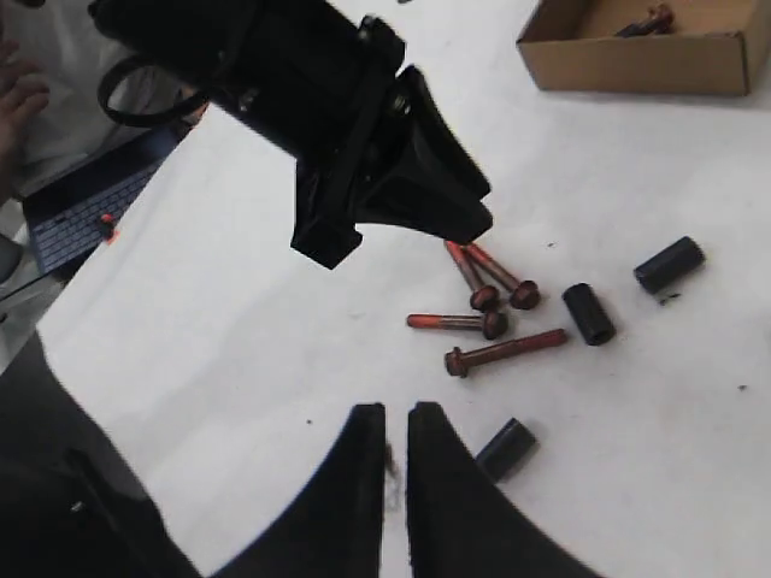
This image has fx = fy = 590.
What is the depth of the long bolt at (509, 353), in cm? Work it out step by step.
Actual size ≈ 7.3 cm
Endpoints: (445, 365), (564, 343)
Apparent size = √((564 − 445)² + (365 − 343)²) = 121 px
Depth = focal length × actual size / apparent size = 590 × 7.3 / 121 = 35.6 cm
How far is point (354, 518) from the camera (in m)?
0.073
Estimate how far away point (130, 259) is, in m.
0.660
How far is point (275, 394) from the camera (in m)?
0.452
